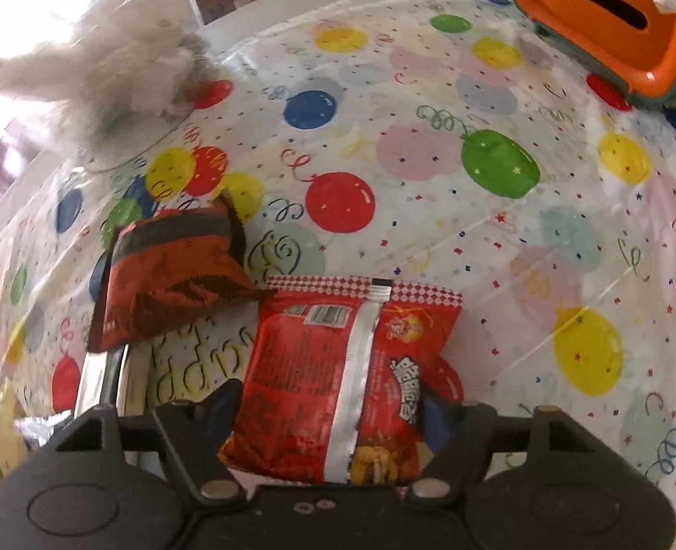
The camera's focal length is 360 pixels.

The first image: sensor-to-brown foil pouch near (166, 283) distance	16.2 cm
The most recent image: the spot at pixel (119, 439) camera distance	6.5 cm
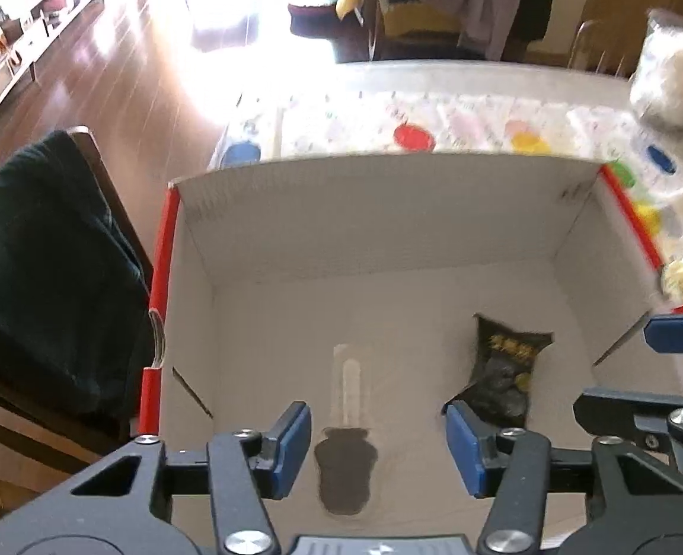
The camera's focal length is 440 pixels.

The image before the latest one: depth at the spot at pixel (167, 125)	27.6 cm
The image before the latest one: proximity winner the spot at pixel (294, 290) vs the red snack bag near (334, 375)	the red snack bag near (334, 375)
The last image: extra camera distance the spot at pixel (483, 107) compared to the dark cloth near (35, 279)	8.7 cm
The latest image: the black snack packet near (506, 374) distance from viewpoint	25.1 cm
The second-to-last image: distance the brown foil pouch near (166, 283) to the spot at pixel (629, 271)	24.8 cm
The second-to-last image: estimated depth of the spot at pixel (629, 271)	15.3 cm
